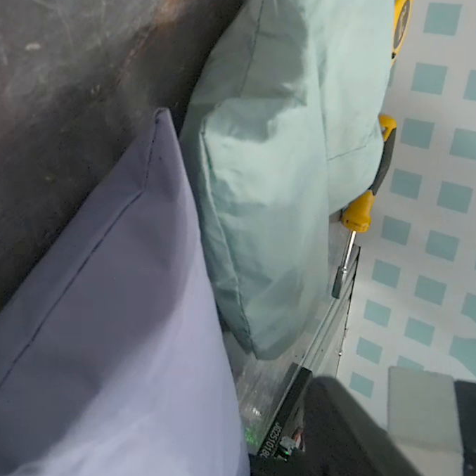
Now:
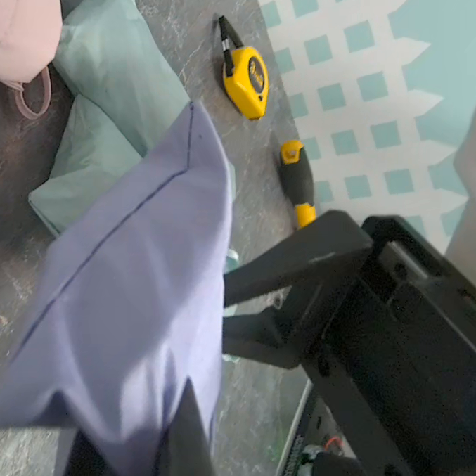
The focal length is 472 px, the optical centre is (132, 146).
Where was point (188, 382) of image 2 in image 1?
moved
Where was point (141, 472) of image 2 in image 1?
on the gripper
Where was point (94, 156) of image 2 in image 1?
[299, 78]
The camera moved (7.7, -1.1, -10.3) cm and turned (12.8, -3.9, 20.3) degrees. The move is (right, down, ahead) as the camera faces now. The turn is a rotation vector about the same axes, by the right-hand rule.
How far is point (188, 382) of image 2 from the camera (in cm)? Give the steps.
Same point in image 1: it moved, so can't triangulate
Depth by eye ≈ 8.0 cm
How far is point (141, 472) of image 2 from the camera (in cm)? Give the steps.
Same point in image 1: it moves with the camera, so can't triangulate
Depth by eye ≈ 7.0 cm
